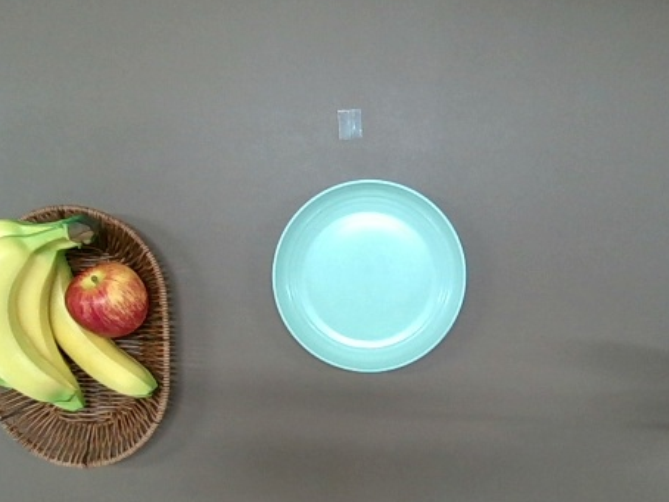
Compared with the red-yellow apple, is the mint-green plate seen at (369, 264) the object that calls for a wider grip from the robot hand? Answer in JSON.
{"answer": "yes"}
In the sentence 'the red-yellow apple is ___ than the mint-green plate seen at (369, 264)', which word makes the sentence true, smaller or bigger? Answer in JSON.
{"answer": "smaller"}
Suppose the photo fades out column by column, beginning on the left. Is the red-yellow apple gone before the middle of the picture? Answer in JSON.
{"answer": "yes"}
If an object at the centre and the brown wicker basket seen at (97, 435) were listed from right to left, would the brown wicker basket seen at (97, 435) be listed after or before the centre object? Answer in JSON.
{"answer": "after"}
